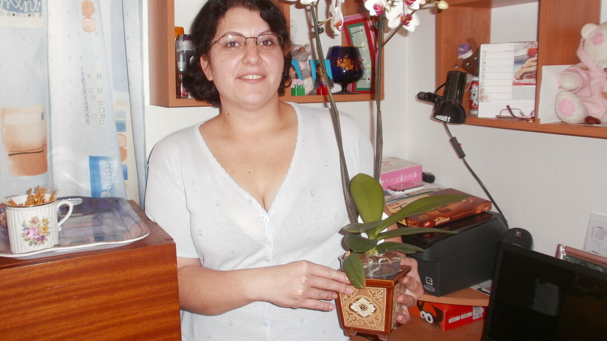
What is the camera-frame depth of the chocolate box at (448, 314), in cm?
134.1
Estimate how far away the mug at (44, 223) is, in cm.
83.5
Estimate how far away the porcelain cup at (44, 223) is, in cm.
83.5
